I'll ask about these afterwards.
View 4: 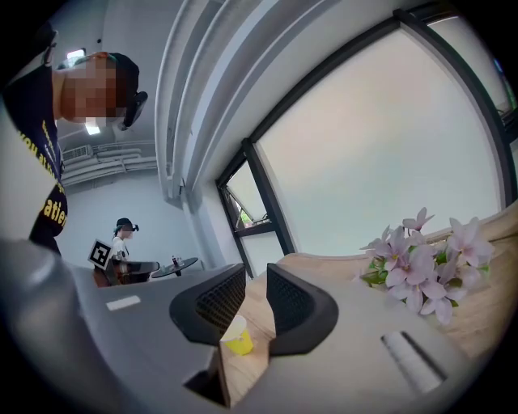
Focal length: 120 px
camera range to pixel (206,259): 2.06 metres
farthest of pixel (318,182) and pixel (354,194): Pixel (318,182)
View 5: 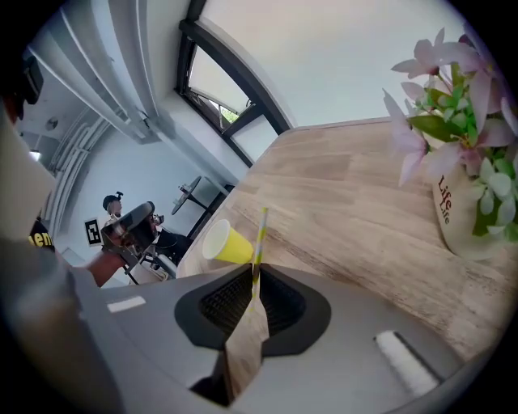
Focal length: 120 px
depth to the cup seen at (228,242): 0.18 metres
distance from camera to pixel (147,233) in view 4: 1.83 metres
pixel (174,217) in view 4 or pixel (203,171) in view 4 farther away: Pixel (174,217) in view 4
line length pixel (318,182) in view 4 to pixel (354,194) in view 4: 0.24 metres
